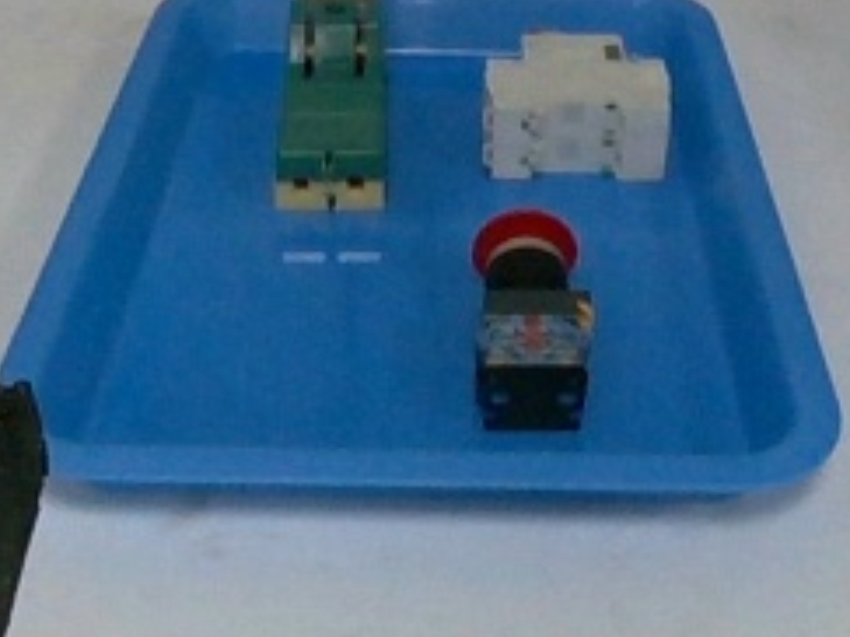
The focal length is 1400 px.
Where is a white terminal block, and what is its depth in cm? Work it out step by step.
Location: (578, 106)
Endpoints: (488, 103), (669, 108)
Apparent size = √((669 - 488)² + (108 - 103)²) = 181 px
Physical size ≈ 7.5 cm
Distance = focal length · physical size / apparent size = 1400 · 7.5 / 181 = 58.0 cm
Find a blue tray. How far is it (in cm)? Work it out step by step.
Location: (215, 337)
Endpoints: (60, 231), (784, 244)
Apparent size = √((784 - 60)² + (244 - 231)²) = 724 px
Physical size ≈ 25.7 cm
Distance = focal length · physical size / apparent size = 1400 · 25.7 / 724 = 49.7 cm
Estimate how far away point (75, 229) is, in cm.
49.4
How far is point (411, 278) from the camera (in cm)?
52.7
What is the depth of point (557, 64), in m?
0.60
